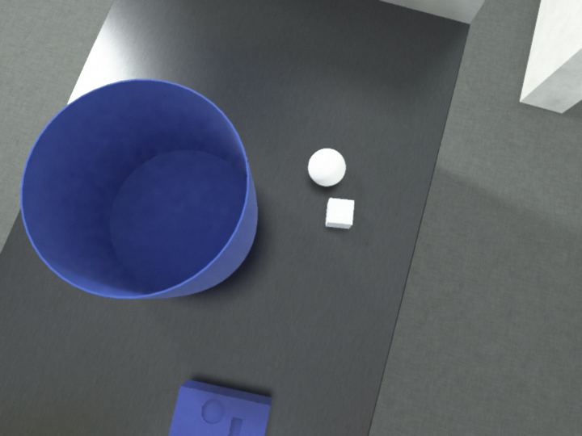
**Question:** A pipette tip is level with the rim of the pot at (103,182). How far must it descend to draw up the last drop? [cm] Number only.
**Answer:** 20.1

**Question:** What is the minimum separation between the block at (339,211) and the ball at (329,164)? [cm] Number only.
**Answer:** 2.2

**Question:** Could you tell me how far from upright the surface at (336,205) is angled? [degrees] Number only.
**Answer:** 90

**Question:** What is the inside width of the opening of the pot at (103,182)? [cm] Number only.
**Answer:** 24.2

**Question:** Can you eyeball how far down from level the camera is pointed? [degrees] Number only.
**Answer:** 79

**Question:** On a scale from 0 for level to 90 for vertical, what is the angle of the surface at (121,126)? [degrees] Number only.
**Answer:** 89

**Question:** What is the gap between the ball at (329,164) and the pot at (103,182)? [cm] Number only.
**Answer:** 8.9

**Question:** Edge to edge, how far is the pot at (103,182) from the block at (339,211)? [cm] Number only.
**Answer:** 10.4

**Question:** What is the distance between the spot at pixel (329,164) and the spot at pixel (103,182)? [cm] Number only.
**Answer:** 33.3

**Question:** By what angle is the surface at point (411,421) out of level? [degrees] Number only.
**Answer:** 0

